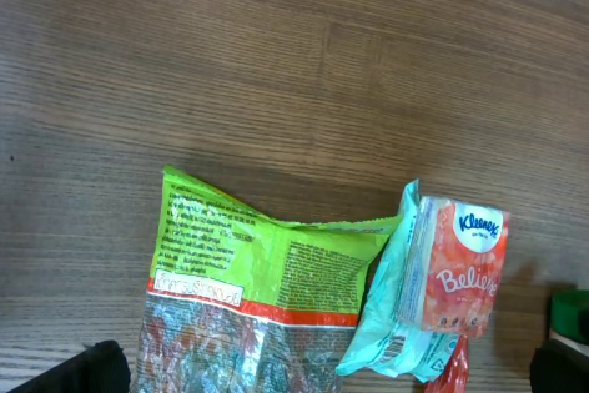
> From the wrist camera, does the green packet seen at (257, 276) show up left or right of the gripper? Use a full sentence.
Relative to the end effector, the green packet seen at (257, 276) falls on the left.
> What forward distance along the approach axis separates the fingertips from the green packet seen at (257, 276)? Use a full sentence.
Measured along the approach axis, the fingertips are short of the green packet seen at (257, 276) by 4.8 inches.
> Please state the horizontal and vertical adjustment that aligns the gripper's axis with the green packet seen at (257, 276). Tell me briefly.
It's 1.6 inches to the left and 2.3 inches down.
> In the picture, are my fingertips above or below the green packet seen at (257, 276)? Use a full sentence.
The fingertips appear below the green packet seen at (257, 276) in the picture.
